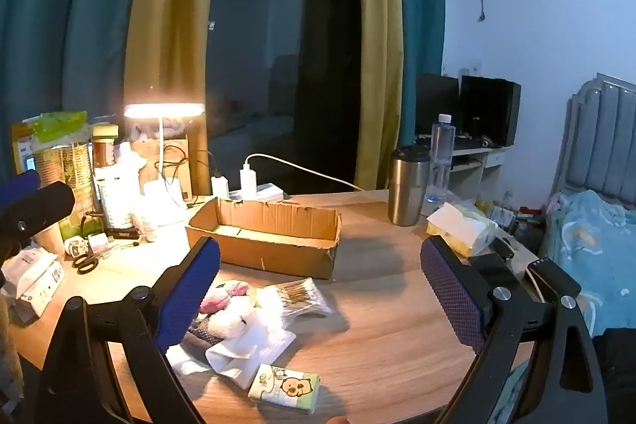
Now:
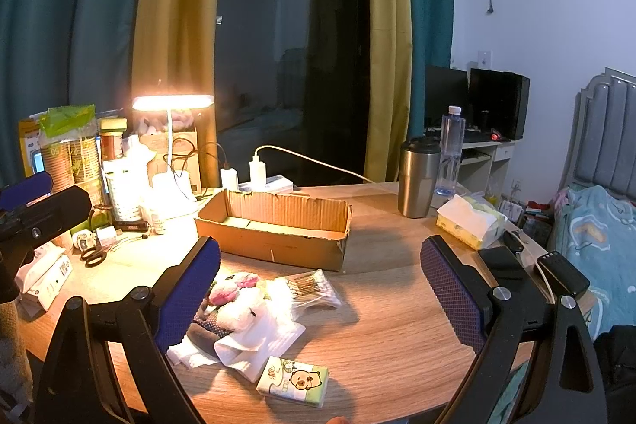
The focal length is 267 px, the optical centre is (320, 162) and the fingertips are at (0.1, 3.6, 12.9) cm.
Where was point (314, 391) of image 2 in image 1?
[305, 398]
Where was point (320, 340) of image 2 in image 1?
[311, 347]
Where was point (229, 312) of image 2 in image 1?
[220, 320]
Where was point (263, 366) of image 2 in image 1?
[254, 373]
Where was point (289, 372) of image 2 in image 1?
[280, 379]
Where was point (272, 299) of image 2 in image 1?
[263, 307]
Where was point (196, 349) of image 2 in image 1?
[187, 356]
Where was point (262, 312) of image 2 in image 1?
[253, 320]
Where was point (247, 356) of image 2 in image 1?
[238, 363]
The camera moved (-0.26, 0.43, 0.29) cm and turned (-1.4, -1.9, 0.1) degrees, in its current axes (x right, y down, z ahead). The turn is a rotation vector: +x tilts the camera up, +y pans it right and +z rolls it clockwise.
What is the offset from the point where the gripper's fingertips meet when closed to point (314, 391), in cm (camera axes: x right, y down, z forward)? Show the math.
Same point in image 1: (305, 398)
Lens distortion: too large to triangulate
Estimated depth ≈ 18.5 cm
Right of the camera ≈ -0.5 cm
Down from the camera ≈ 22.0 cm
From the fingertips = (right, down, depth) − fingertips = (-0.5, 22.0, 18.5) − (0.1, 3.6, 12.9) = (-0.6, 18.4, 5.6) cm
If I closed now, would that point be between the fingertips? no
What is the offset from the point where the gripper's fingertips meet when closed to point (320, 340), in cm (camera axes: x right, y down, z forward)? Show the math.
Same point in image 1: (311, 347)
Lens distortion: too large to triangulate
Estimated depth ≈ 27.2 cm
Right of the camera ≈ 0.0 cm
Down from the camera ≈ 21.7 cm
From the fingertips = (right, down, depth) − fingertips = (0.0, 21.7, 27.2) − (0.1, 3.6, 12.9) = (-0.1, 18.1, 14.3) cm
If I closed now, would that point be between the fingertips? no
